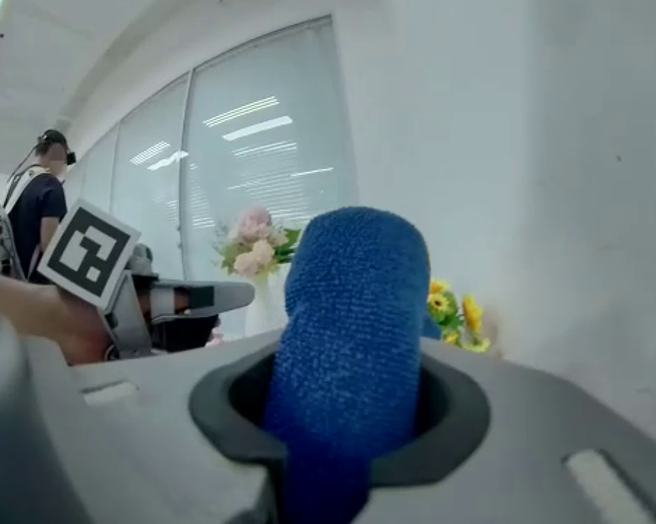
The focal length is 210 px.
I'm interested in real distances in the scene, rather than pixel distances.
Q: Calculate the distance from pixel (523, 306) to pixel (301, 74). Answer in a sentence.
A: The Euclidean distance from pixel (523, 306) to pixel (301, 74) measures 129.4 centimetres.
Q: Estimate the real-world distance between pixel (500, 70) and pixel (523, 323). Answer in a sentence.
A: Taking depth into account, pixel (500, 70) and pixel (523, 323) are 35.6 centimetres apart.
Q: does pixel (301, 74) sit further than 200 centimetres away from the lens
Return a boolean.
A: False
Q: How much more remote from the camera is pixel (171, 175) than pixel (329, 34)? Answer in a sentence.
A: How much farther pixel (171, 175) is than pixel (329, 34) from the camera: 36.4 centimetres.
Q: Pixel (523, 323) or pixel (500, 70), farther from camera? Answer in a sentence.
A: Of pixel (523, 323) and pixel (500, 70), the camera is farther from pixel (523, 323).
